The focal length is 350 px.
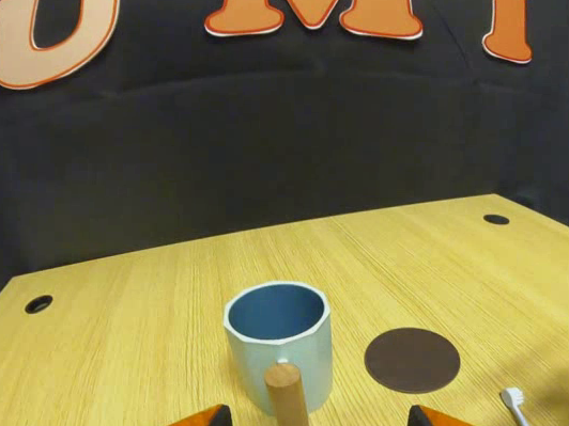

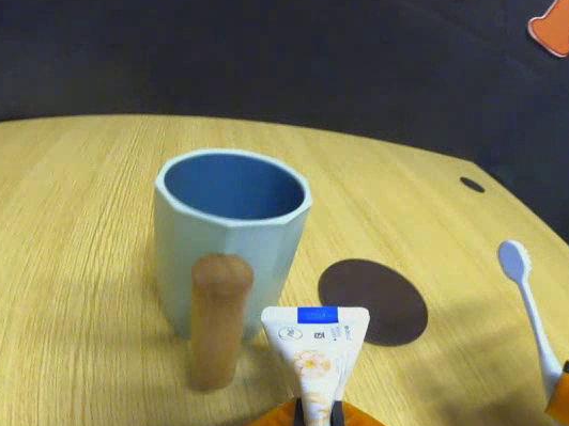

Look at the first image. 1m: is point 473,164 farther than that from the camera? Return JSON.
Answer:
{"estimate": false}
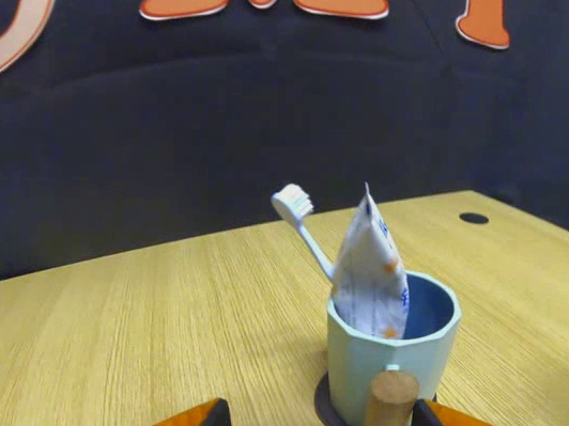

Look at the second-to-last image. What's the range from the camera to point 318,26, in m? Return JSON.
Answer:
{"estimate_m": 0.482}
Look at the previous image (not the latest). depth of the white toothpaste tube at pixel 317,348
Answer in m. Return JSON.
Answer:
{"estimate_m": 0.139}
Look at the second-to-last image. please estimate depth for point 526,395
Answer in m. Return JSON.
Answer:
{"estimate_m": 0.189}
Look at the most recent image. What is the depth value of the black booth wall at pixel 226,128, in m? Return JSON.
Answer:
{"estimate_m": 0.490}
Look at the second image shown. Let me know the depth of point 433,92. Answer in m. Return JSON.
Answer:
{"estimate_m": 0.586}
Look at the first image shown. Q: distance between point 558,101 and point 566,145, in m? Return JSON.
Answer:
{"estimate_m": 0.107}
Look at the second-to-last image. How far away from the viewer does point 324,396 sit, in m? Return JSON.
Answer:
{"estimate_m": 0.117}
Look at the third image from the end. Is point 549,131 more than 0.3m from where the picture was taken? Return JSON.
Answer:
{"estimate": true}
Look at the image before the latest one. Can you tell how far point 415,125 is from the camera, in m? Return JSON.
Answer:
{"estimate_m": 0.621}
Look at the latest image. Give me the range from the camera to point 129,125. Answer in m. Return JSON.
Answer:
{"estimate_m": 0.450}
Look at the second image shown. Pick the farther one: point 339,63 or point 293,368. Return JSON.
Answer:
{"estimate": "point 339,63"}
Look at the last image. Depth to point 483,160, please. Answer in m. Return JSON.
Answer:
{"estimate_m": 0.604}
